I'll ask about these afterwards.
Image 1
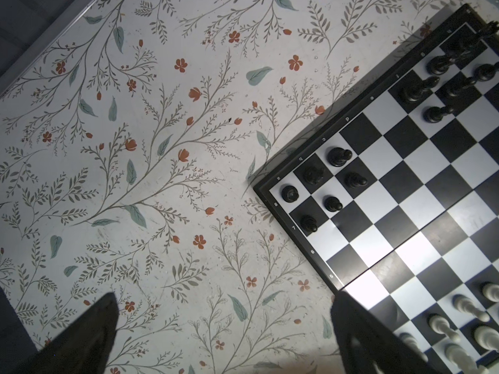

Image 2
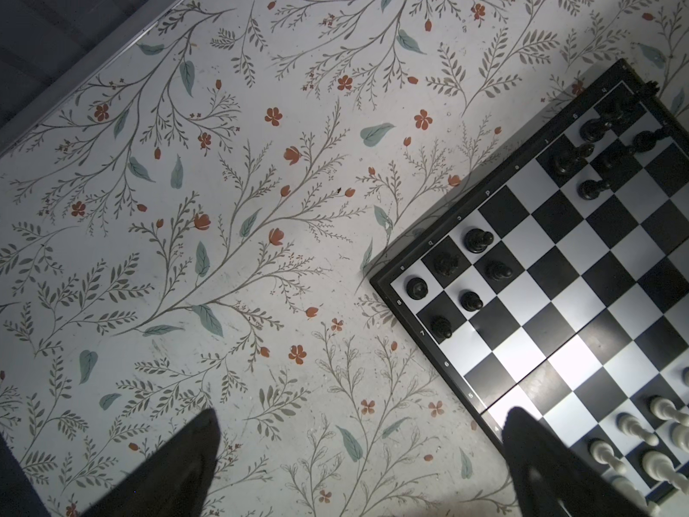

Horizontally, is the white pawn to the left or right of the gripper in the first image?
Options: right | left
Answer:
right
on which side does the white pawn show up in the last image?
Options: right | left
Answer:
right
